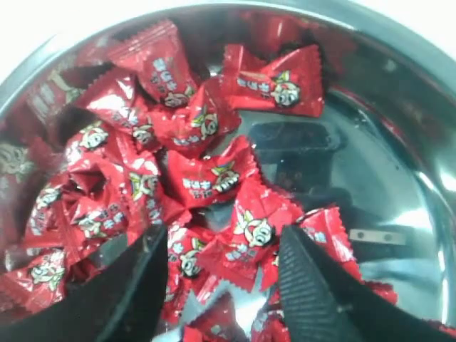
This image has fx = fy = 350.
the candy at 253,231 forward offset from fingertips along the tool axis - 18 mm
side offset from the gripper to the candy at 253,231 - Right: 11 mm
